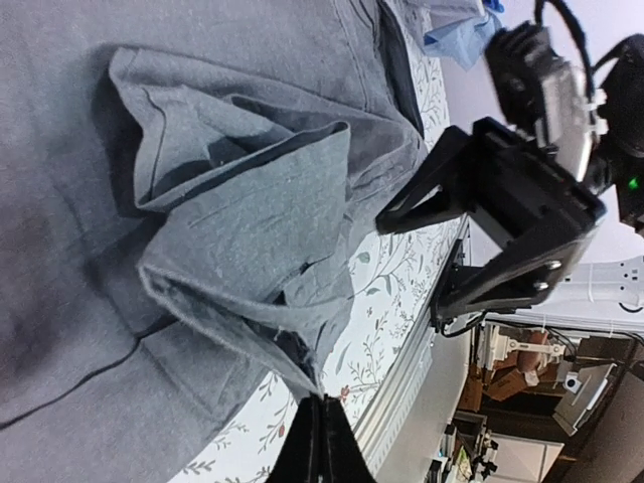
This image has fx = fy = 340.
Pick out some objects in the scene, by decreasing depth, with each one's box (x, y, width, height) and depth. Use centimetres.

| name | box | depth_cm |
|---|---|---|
| cardboard box | [457, 365, 26, 47] | 379.9 |
| cardboard box | [485, 368, 43, 33] | 360.3 |
| blue cloth | [423, 11, 79, 59] | 37.0 |

